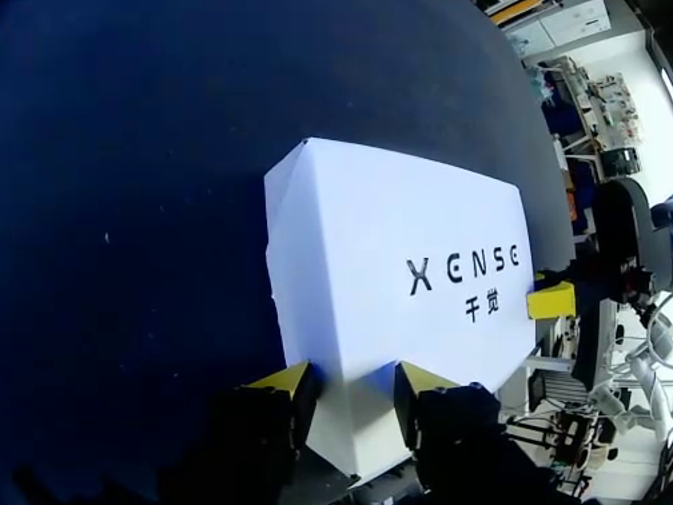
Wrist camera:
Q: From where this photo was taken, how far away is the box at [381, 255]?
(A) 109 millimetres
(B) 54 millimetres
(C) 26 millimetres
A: (A)
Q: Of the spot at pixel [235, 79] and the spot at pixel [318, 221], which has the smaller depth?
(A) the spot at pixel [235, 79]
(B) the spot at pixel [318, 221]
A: (B)
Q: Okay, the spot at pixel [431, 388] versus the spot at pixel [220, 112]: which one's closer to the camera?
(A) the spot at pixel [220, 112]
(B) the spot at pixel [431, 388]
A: (B)
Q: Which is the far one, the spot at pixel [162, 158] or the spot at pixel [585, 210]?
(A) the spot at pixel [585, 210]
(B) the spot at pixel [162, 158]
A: (A)
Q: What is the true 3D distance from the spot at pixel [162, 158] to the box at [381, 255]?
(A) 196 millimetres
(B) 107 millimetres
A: (B)
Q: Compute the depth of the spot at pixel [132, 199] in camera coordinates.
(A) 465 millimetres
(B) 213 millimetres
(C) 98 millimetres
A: (C)
